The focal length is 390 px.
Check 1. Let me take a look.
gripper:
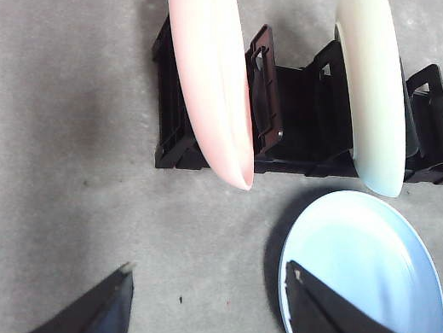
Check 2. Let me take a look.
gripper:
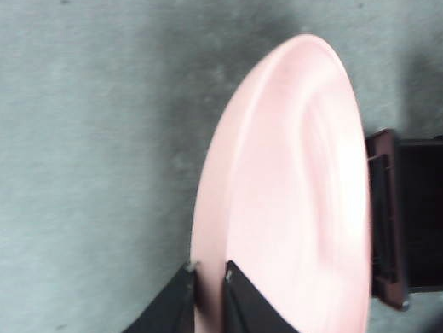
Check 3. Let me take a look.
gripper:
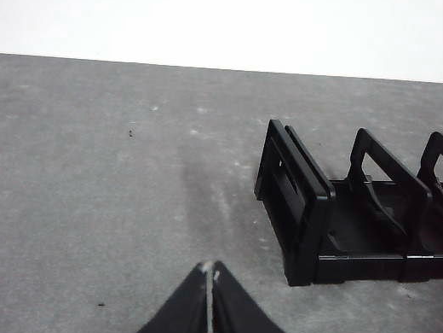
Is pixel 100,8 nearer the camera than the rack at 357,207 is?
nope
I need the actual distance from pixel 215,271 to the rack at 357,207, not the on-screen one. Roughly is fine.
Somewhere around 29 cm.
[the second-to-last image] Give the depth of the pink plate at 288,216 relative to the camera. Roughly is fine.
Approximately 20 cm.
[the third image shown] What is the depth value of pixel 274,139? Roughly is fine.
It's 33 cm away.
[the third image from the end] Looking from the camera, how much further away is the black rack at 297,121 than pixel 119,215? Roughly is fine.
Roughly 10 cm.
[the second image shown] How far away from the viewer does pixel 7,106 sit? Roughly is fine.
Around 29 cm.
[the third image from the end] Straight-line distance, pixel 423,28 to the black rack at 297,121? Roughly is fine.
Close to 30 cm.
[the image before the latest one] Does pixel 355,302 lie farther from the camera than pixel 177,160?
nope
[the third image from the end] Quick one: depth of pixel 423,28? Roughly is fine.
57 cm, roughly.
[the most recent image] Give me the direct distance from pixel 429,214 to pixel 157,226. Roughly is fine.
It's about 25 cm.
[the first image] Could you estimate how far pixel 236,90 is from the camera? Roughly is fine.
Roughly 31 cm from the viewpoint.
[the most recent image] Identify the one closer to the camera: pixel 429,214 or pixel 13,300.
Pixel 13,300.
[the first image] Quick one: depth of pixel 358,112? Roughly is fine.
It's about 30 cm away.
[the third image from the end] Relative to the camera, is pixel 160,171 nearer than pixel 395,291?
yep
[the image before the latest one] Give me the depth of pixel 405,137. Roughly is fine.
32 cm or so.
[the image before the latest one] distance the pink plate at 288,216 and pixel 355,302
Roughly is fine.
Somewhere around 9 cm.
